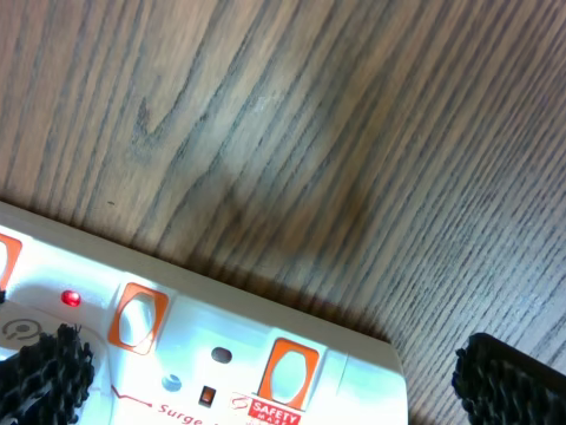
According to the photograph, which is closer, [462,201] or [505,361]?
[505,361]

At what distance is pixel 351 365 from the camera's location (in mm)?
128

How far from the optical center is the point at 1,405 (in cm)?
6.5

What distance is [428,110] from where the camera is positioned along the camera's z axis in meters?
0.12

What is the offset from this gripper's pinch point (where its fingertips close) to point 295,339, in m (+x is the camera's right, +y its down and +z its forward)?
(0.005, 0.008, 0.033)

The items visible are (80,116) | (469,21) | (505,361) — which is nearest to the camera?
(505,361)

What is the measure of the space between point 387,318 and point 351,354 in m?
0.02

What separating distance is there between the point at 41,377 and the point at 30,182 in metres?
0.10

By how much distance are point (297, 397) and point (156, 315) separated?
0.05m

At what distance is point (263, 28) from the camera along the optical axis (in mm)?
124

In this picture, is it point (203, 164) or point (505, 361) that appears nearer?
point (505, 361)

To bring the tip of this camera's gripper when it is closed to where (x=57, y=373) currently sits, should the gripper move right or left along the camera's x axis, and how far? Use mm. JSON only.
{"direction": "left", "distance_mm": 47}

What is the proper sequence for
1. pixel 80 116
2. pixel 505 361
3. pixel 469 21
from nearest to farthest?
pixel 505 361 < pixel 469 21 < pixel 80 116

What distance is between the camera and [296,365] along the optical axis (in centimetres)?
12.7

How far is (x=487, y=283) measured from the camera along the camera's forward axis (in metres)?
0.14

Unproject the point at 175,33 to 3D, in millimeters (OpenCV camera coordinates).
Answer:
(-36, -60, 127)

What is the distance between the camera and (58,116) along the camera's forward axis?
0.14 metres

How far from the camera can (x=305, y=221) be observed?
5.45 inches

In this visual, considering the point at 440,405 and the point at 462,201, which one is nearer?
the point at 462,201

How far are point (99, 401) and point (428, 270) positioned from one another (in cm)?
12.4

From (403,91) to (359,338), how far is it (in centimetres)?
8.7

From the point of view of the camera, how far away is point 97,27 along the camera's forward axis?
0.13 meters

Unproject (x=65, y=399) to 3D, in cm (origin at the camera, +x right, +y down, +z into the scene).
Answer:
(-4.8, 4.1, 8.4)

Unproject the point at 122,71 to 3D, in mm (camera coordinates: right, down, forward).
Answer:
(-56, -49, 132)

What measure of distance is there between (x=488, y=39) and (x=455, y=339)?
0.10 metres

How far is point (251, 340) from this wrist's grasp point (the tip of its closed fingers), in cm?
3.5

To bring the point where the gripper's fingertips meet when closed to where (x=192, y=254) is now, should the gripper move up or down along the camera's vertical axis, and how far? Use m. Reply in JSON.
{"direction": "up", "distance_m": 0.018}
